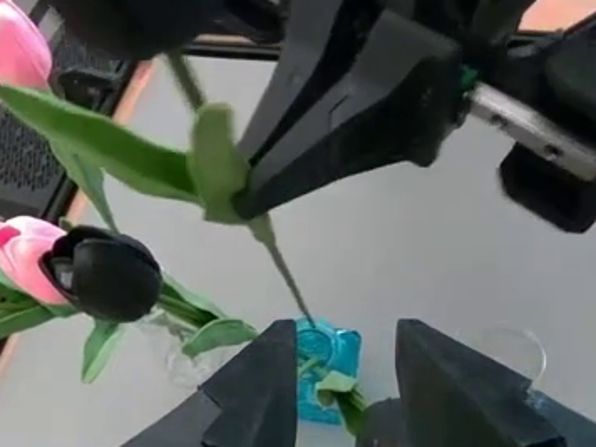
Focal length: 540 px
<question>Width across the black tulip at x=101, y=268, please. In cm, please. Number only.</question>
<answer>3.9</answer>
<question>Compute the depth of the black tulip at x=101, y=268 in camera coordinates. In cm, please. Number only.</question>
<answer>18.9</answer>
